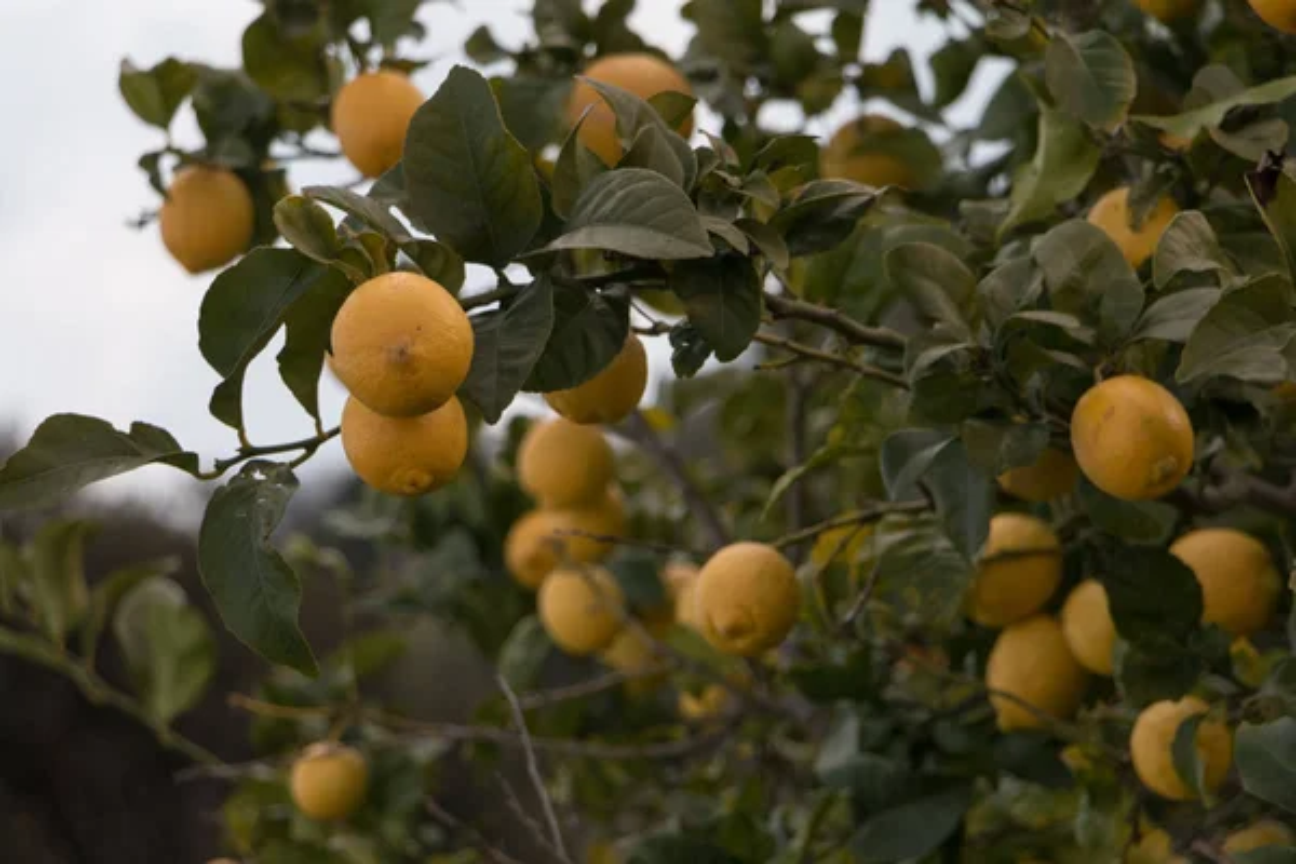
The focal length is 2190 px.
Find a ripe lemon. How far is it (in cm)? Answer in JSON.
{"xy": [402, 344], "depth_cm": 92.2}
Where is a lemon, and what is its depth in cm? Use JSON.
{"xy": [1016, 571], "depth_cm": 133.5}
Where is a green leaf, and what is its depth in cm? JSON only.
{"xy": [255, 564], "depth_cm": 99.3}
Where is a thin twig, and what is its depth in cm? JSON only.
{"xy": [832, 359], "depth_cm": 118.3}
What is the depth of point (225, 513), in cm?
100.4
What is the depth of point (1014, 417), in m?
1.11
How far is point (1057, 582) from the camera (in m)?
1.36
